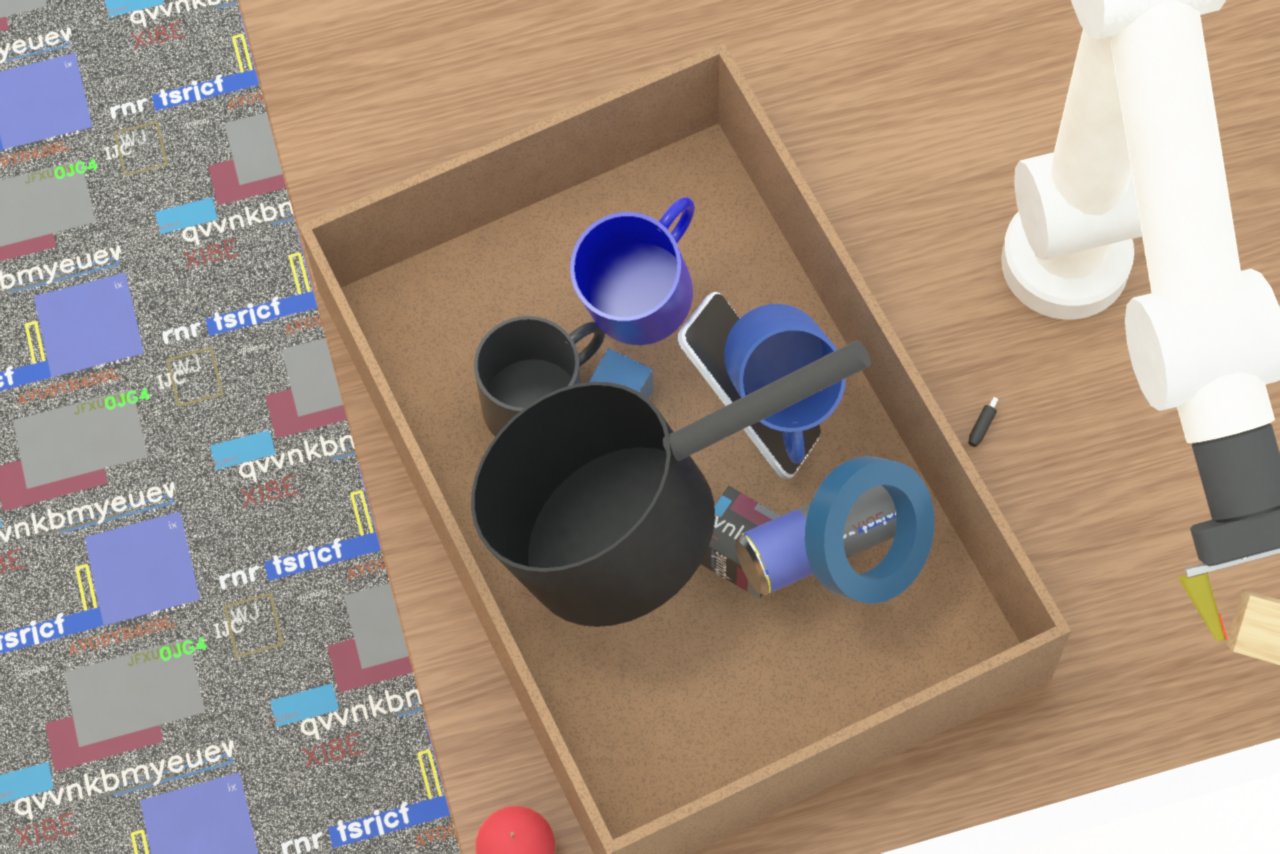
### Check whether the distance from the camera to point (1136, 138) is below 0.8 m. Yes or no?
No

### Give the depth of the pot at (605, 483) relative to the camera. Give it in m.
Approx. 2.05 m

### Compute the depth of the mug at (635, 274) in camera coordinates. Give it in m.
Approx. 2.14 m

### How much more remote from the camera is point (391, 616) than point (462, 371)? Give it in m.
Approx. 0.85 m

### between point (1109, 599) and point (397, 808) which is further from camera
Point (397, 808)

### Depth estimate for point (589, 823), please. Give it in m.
Approx. 1.94 m

